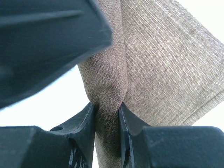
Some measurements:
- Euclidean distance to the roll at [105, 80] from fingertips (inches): 1.5
